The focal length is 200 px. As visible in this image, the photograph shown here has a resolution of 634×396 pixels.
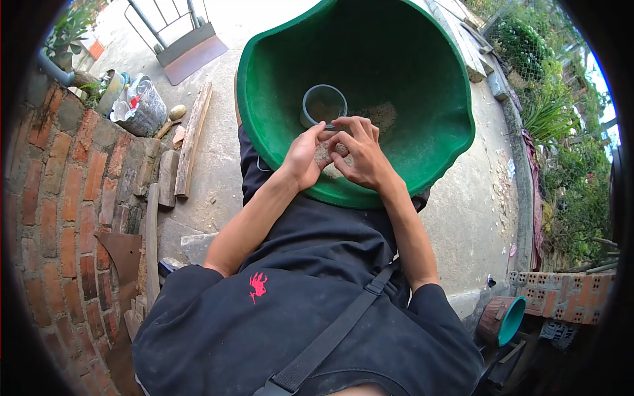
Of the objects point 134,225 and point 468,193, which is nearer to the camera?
point 134,225

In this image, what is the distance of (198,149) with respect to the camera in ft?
2.879

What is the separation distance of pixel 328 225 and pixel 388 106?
1.207ft

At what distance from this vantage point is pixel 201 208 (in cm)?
84.0

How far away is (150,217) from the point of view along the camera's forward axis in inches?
27.43

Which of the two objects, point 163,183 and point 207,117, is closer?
point 163,183

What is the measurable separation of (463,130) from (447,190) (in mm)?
772

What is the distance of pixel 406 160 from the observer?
0.440m

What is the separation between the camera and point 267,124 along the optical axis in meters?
0.380

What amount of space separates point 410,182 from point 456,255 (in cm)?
87.9

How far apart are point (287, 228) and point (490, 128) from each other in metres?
1.777

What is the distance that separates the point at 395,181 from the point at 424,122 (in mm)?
215

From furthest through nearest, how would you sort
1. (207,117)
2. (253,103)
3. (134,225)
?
(207,117) > (134,225) > (253,103)

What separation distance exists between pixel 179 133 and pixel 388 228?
1.026 meters

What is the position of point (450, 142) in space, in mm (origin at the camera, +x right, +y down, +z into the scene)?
(297, -121, 362)

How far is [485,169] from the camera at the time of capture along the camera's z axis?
40.36 inches

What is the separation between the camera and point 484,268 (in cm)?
90.3

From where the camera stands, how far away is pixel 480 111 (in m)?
1.123

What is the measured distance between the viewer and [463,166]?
1.006m

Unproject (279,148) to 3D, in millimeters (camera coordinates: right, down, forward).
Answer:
(-69, -94, 382)

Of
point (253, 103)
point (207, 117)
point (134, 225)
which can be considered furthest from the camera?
point (207, 117)

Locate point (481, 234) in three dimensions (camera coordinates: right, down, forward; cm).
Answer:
(105.3, 23.5, 94.7)

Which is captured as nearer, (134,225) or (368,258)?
(368,258)
